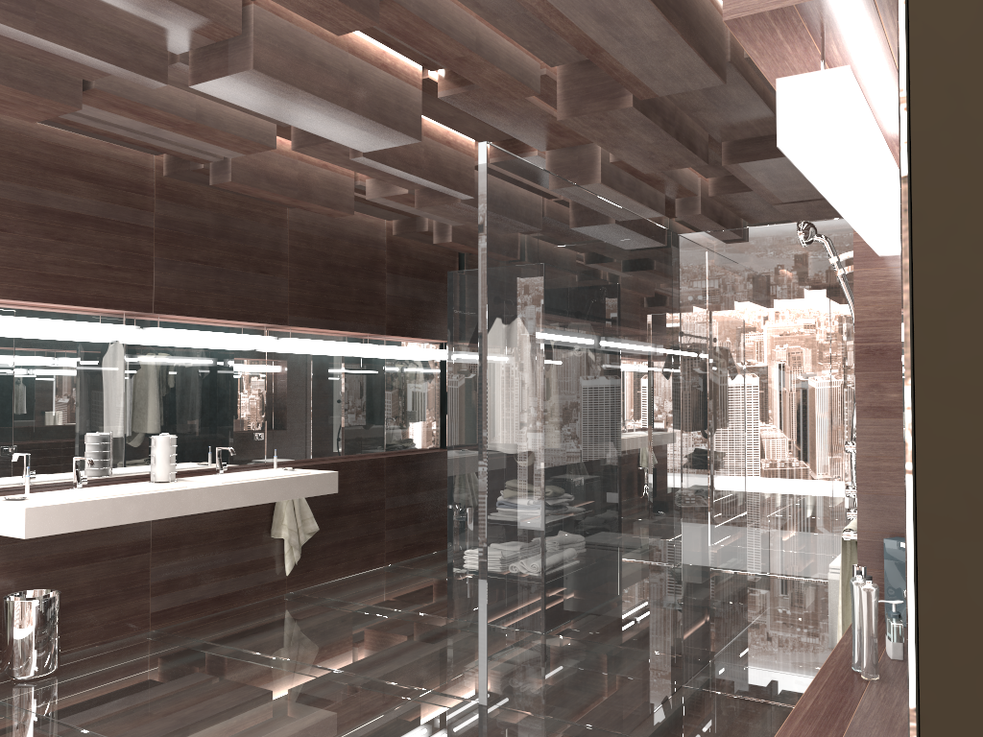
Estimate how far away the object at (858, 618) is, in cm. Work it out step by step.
Opposite edges: (859, 565), (854, 671)
Physical size ≈ 18.2 cm
Size in pixels = √((859 − 854)² + (671 − 565)²) = 106 px
Focal length ≈ 850 px
Distance = focal length × physical size ÷ size in pixels = 850 × 18.2 ÷ 106 = 145.9 cm
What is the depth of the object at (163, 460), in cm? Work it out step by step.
Opposite edges: (163, 432), (163, 482)
Physical size ≈ 26.9 cm
Size in pixels = 482 − 432 = 50 px
Distance = focal length × physical size ÷ size in pixels = 850 × 26.9 ÷ 50 = 457.3 cm
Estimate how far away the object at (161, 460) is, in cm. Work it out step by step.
Opposite edges: (163, 432), (162, 482)
Physical size ≈ 27.1 cm
Size in pixels = √((163 − 162)² + (482 − 432)²) = 50 px
Distance = focal length × physical size ÷ size in pixels = 850 × 27.1 ÷ 50 = 460.7 cm
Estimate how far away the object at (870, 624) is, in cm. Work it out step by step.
Opposite edges: (870, 579), (869, 680)
Physical size ≈ 16.9 cm
Size in pixels = √((870 − 869)² + (680 − 579)²) = 101 px
Distance = focal length × physical size ÷ size in pixels = 850 × 16.9 ÷ 101 = 142.2 cm
